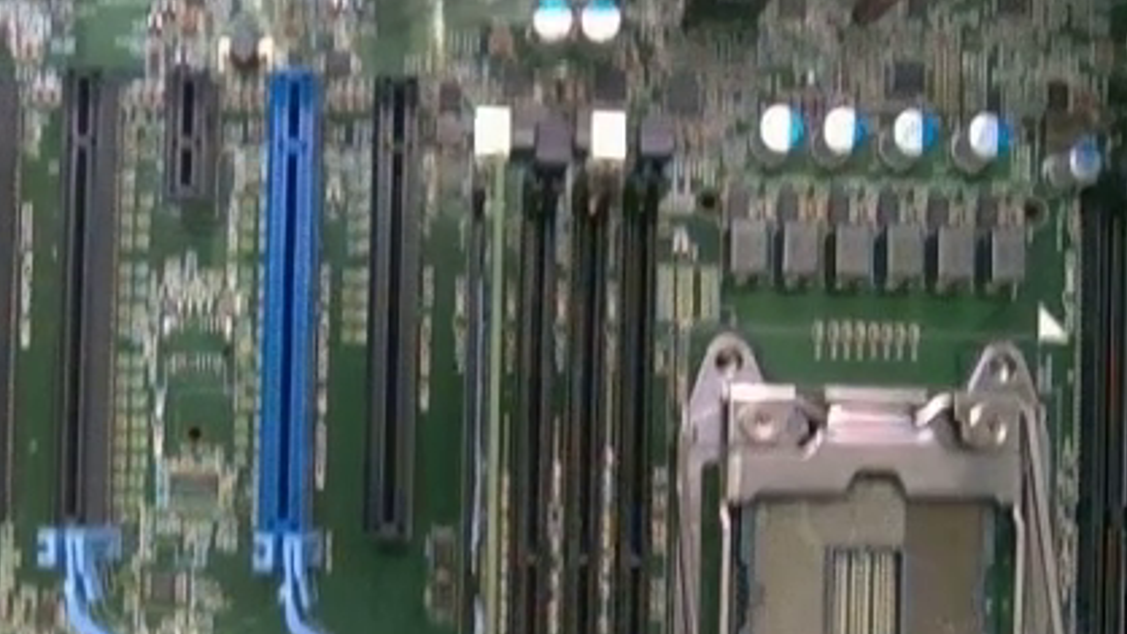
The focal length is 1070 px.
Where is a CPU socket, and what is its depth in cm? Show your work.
Position in the image: (874, 586)
Opposite edges: (673, 593), (1061, 601)
Span in pixels = sqrt((1061 - 673)^2 + (601 - 593)^2) = 388 px
Physical span: about 7.8 cm
Depth = focal length * physical span / span in pixels = 1070 * 7.8 / 388 = 21.5 cm
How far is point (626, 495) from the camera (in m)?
0.21
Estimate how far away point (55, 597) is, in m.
0.21
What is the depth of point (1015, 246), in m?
0.21
